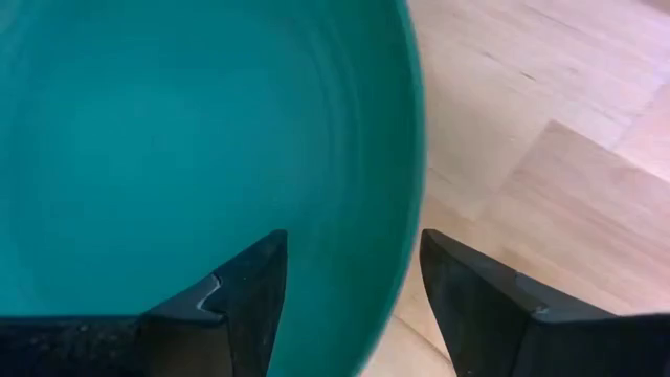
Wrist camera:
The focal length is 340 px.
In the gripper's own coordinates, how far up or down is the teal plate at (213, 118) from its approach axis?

1.2 inches up.

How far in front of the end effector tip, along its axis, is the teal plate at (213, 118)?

About 2.0 inches.

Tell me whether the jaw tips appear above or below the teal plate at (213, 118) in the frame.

Below.

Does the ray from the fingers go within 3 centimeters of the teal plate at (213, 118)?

No.

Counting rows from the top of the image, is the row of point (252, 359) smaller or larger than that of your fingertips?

Larger.

